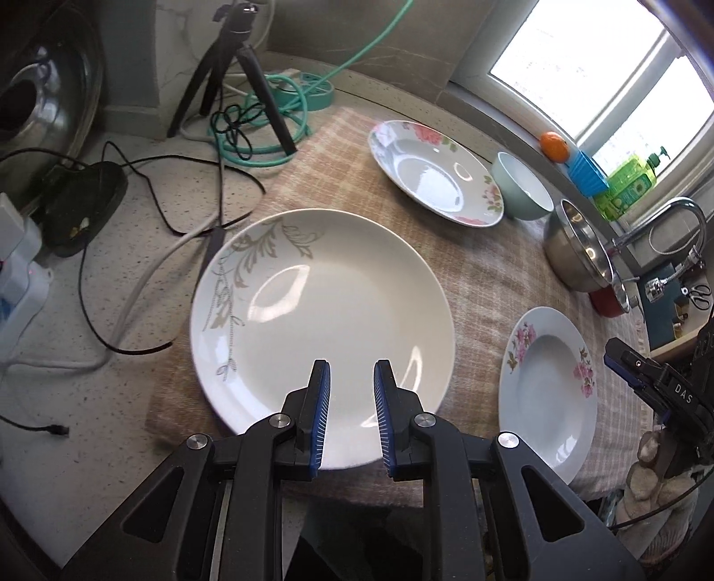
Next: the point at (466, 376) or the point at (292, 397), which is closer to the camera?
point at (292, 397)
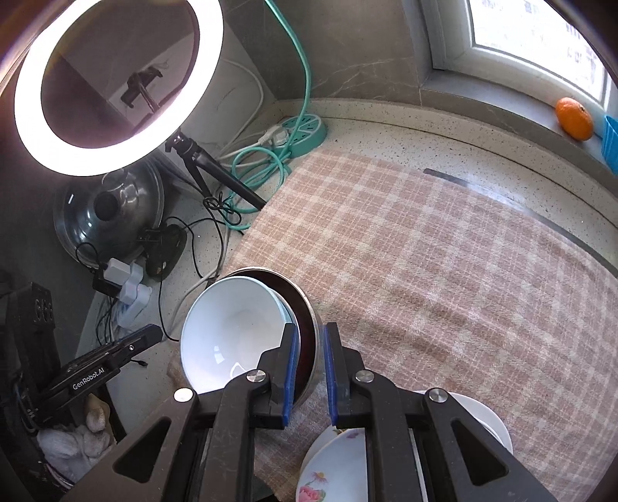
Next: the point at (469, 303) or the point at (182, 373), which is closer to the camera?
point at (469, 303)
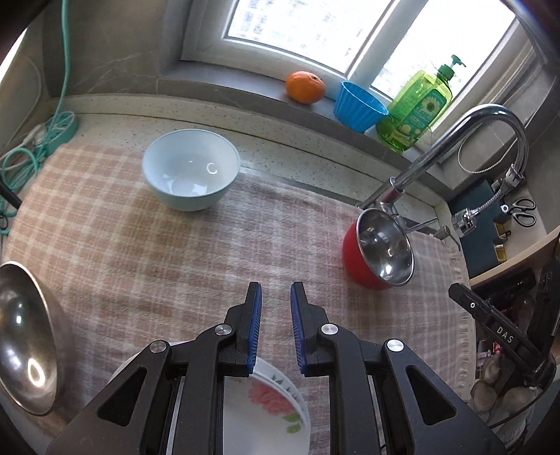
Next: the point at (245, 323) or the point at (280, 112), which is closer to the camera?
point at (245, 323)
